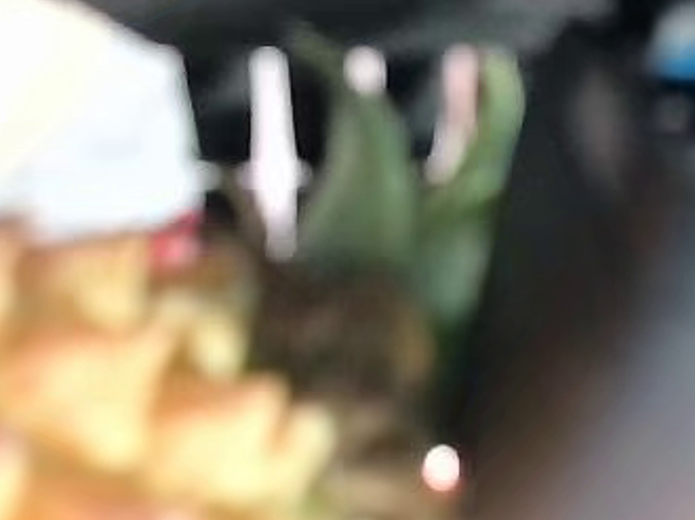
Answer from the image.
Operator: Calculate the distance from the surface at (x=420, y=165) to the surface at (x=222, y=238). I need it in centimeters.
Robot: 3.6 cm
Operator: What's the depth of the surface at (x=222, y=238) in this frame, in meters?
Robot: 0.103 m
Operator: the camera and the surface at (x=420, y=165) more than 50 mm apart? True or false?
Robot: true
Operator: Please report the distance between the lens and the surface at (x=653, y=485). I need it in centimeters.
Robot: 6.5 cm
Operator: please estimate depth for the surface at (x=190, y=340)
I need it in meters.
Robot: 0.081 m
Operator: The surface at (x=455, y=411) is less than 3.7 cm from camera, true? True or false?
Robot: false
